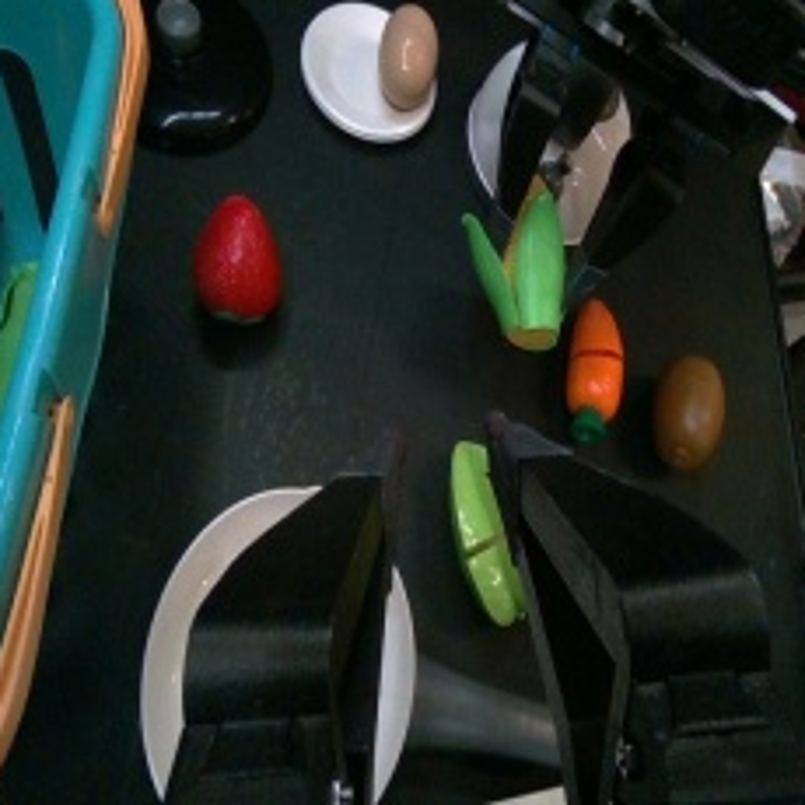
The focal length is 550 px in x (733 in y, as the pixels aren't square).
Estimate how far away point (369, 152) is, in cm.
40.9
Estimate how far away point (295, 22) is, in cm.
43.3
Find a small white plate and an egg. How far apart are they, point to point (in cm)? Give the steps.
Small white plate: pixel (365, 68), depth ≈ 43.2 cm
Egg: pixel (407, 54), depth ≈ 40.4 cm
Difference in the image plane ≈ 3.5 cm
Depth difference = 43.2 − 40.4 = 2.8 cm
Distance = √(difference in the image plane² + depth difference²) = √(3.5² + 2.8²) = 4.5 cm
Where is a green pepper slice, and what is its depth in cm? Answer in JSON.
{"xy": [484, 533], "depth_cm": 30.1}
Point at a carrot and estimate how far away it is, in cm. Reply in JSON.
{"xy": [600, 365], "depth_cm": 36.3}
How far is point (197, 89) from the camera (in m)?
0.37
